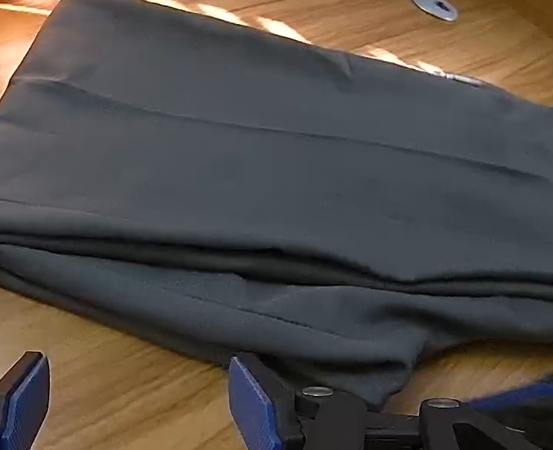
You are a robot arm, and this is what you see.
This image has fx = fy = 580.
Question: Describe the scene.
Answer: A dark grey piece of clothing lies folded on a wooden surface, with patches of bright light along the far side. Black gripper parts with blue pads show at the bottom edge, and a small round metallic disc is near the top right.

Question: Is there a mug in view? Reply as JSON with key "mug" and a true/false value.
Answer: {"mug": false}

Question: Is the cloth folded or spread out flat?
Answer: The cloth is folded.

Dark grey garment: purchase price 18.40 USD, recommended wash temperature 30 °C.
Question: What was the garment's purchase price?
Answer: The garment's purchase price was 18.40 USD.

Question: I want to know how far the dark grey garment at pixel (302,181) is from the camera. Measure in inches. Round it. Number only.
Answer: 14

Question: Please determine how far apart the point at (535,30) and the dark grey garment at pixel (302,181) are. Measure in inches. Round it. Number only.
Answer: 21

